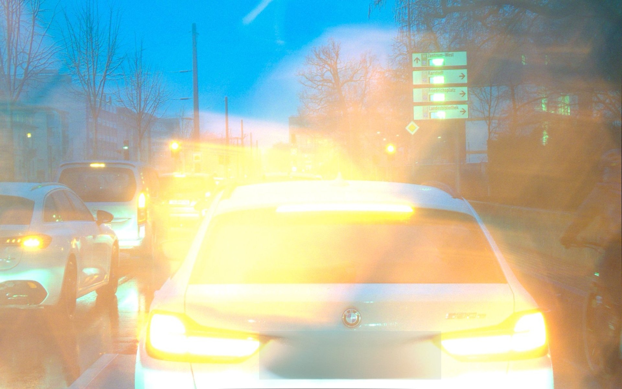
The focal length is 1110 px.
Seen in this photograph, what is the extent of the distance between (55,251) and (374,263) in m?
7.05

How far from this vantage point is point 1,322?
34.3 feet

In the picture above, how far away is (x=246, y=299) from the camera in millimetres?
4278

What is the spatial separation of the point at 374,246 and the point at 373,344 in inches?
14.6

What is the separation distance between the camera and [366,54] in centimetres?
3595

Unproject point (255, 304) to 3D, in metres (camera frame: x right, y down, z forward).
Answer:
(-0.20, 0.43, 4.28)

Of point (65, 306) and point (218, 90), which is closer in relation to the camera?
point (65, 306)

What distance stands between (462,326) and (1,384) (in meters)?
7.23

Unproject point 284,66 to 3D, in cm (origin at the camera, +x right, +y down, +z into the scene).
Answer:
(-80, -399, 3594)

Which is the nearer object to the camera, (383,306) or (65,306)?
(383,306)

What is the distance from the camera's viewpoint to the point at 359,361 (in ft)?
13.9

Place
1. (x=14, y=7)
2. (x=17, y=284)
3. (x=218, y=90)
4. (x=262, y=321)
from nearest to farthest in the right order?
(x=262, y=321) → (x=17, y=284) → (x=14, y=7) → (x=218, y=90)

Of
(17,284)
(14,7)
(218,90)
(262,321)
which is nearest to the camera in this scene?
(262,321)

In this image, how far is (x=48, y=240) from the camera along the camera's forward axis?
10.7m

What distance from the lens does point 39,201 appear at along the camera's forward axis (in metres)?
11.1

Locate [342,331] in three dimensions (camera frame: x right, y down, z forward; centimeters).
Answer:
(13, 53, 424)

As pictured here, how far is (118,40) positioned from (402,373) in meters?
31.0

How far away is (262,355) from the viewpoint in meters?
4.22

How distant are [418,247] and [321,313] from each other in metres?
0.45

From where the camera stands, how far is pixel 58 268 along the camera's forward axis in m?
10.8

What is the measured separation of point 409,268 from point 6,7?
21.2 m

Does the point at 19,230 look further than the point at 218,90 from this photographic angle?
No

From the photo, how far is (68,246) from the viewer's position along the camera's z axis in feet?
35.9
